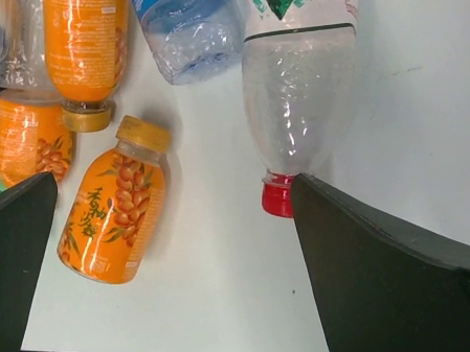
Which side of the image centre has room free of the orange bottle at [115, 210], left or right?

Right

If the camera rolled a full turn around its lens axis, which side of the image would the orange bottle at [115, 210] be on, left or right?

Left

